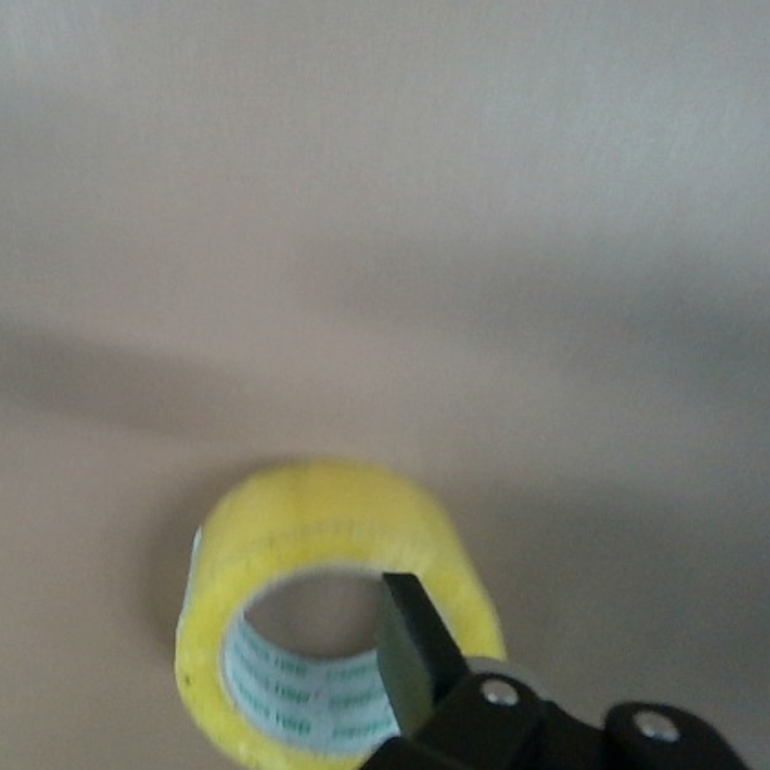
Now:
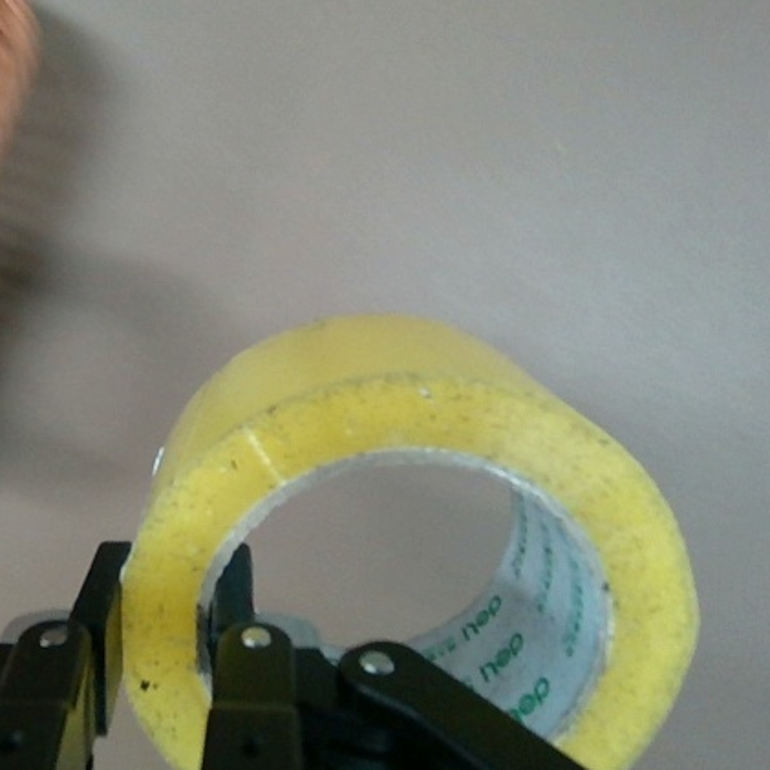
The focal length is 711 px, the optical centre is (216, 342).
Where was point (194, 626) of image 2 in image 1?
moved
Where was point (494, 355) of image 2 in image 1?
moved
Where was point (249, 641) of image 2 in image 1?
on the gripper
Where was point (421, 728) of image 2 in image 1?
on the gripper
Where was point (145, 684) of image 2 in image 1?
moved
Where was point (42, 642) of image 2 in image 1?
on the gripper
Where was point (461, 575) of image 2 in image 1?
[365, 399]
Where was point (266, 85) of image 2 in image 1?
out of view
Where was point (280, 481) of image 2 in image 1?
moved
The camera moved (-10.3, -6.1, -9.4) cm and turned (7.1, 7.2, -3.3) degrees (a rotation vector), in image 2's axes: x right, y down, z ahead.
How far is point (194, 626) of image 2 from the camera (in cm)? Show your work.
In image 1: it moved, so can't triangulate
Depth: about 13.2 cm
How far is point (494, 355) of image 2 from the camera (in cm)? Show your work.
In image 1: it moved, so can't triangulate
Depth: about 14.7 cm
